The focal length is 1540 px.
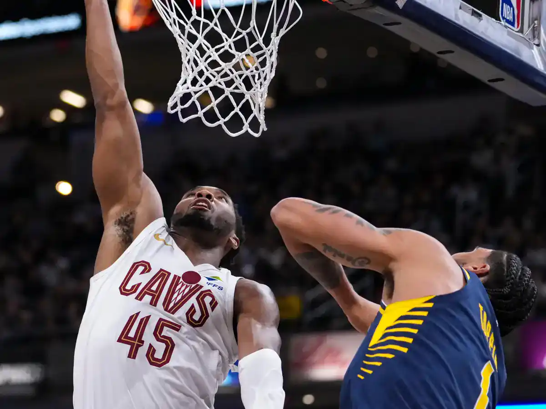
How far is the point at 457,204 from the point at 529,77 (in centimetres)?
1202

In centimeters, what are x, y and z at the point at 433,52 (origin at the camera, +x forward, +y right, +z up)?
(634, 66, 62)

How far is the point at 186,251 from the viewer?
6.43m

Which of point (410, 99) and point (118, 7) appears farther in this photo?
point (410, 99)

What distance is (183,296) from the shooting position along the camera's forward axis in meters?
5.92

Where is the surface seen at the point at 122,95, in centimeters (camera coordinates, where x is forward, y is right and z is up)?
(658, -64, 47)

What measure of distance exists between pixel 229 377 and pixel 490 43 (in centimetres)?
900

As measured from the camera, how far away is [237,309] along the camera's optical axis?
587 centimetres

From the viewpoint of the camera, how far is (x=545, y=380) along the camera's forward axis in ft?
44.2

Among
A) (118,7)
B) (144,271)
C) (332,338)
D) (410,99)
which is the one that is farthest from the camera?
(410,99)

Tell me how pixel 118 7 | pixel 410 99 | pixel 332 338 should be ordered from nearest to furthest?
pixel 332 338, pixel 118 7, pixel 410 99

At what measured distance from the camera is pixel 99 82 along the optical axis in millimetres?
6598

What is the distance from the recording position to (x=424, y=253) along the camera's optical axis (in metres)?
4.69

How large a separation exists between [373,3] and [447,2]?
2.29ft

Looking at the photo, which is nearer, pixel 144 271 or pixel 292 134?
pixel 144 271

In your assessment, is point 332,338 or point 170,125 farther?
point 170,125

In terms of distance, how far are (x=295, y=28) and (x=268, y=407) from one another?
1859 centimetres

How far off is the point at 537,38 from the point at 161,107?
20108 millimetres

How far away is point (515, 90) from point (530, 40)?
9.5 inches

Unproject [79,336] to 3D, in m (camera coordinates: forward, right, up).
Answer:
(5.93, -0.74, -0.51)

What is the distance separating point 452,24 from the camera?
602cm

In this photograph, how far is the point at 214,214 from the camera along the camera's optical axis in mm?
6562

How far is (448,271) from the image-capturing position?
185 inches
